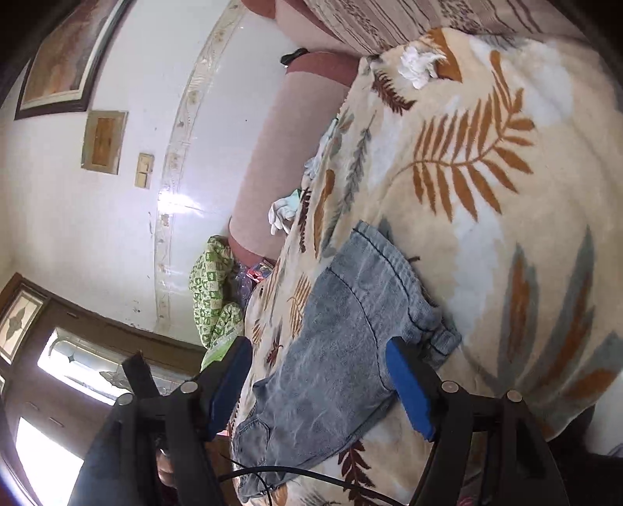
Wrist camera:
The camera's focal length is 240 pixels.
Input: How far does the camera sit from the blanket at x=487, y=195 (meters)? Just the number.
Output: 0.124
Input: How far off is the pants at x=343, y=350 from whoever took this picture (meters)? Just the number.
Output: 0.214
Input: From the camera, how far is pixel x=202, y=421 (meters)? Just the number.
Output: 0.061
